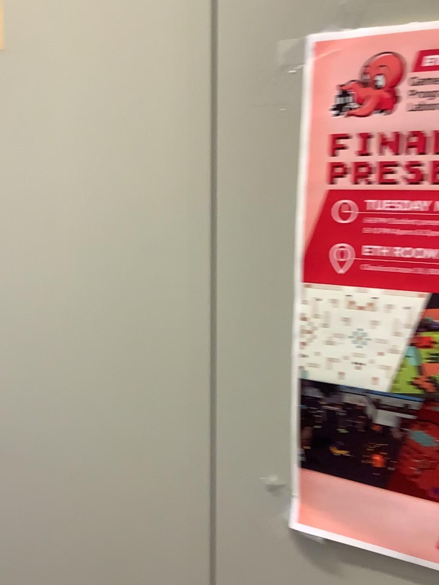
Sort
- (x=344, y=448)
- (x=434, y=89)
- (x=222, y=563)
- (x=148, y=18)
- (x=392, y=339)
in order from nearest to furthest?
(x=434, y=89) < (x=392, y=339) < (x=344, y=448) < (x=148, y=18) < (x=222, y=563)

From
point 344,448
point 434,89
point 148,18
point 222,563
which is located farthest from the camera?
point 222,563

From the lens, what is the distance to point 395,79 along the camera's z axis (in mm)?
517

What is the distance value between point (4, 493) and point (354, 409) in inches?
18.6

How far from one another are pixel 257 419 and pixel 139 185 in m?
0.25

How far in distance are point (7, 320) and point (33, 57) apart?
0.28 meters

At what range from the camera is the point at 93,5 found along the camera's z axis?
65cm

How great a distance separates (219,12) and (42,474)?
0.53m

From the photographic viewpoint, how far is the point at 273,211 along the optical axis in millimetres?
586

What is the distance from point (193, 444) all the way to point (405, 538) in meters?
0.21

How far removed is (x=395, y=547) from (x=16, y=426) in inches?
17.6

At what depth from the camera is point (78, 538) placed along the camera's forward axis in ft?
2.52

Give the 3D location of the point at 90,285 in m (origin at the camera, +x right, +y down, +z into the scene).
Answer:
(-0.13, -0.01, 0.70)

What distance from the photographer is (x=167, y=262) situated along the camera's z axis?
25.8 inches

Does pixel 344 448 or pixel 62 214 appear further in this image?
pixel 62 214

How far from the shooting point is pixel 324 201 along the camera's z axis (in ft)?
1.83

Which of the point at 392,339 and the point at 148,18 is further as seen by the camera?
the point at 148,18

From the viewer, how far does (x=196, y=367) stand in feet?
2.14

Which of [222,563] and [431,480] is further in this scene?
[222,563]

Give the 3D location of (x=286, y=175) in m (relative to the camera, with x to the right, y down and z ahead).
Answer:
(0.06, -0.10, 0.57)

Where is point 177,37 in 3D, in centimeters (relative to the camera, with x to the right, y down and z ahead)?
(-4, -22, 61)

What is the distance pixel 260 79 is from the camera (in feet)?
1.88

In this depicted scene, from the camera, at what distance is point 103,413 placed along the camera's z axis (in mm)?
723
